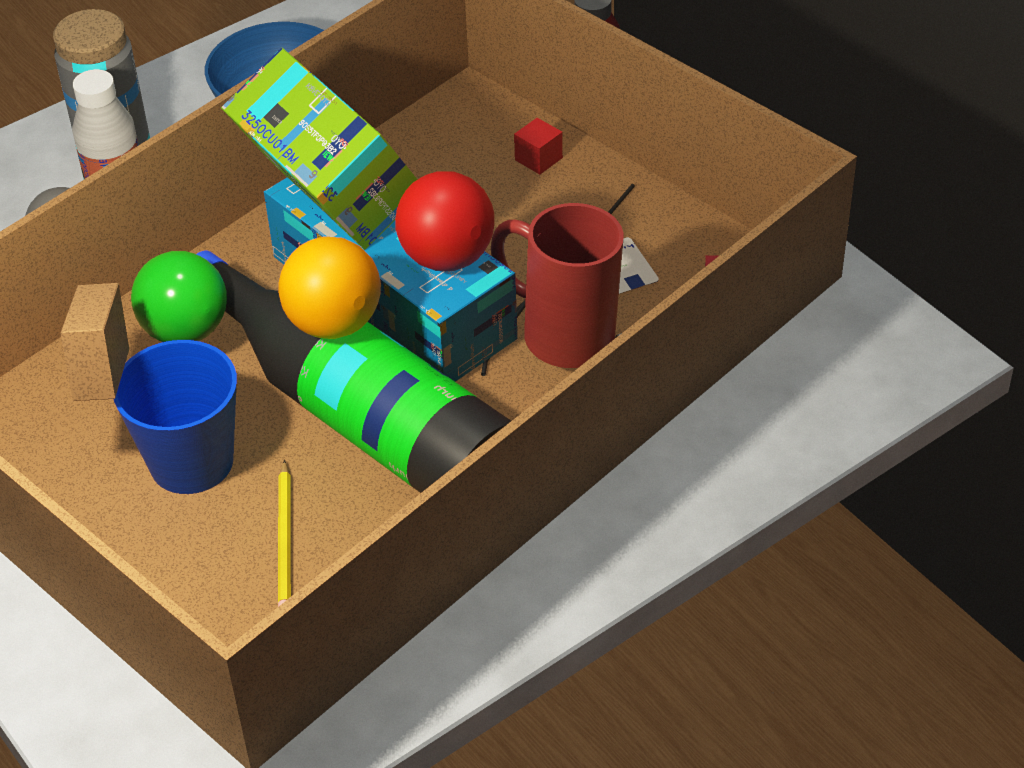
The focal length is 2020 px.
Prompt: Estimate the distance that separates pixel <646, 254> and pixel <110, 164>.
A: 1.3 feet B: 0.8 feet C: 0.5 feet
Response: A

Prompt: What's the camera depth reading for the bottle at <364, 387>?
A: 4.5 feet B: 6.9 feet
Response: A

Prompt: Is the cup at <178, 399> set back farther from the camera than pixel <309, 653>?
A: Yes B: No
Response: A

